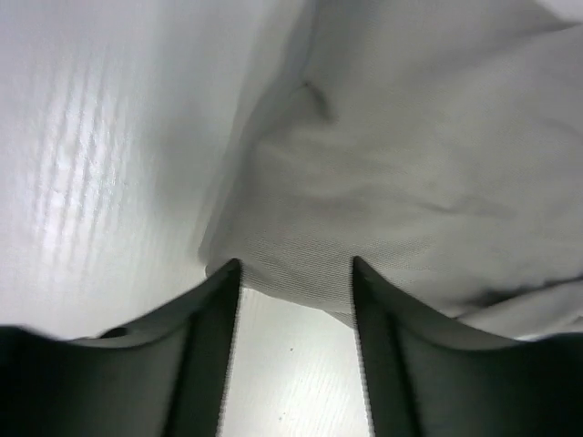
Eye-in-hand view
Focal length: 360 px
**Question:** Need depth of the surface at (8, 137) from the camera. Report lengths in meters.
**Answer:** around 0.143 meters

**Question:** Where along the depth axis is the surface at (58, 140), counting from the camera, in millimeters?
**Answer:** around 150 millimeters

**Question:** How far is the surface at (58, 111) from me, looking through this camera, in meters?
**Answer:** around 0.146 meters

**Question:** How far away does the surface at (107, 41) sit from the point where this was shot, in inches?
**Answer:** around 5.7 inches

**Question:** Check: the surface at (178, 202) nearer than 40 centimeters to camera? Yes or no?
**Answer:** yes

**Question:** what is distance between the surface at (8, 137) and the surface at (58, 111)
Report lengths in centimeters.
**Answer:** around 2.2 centimeters

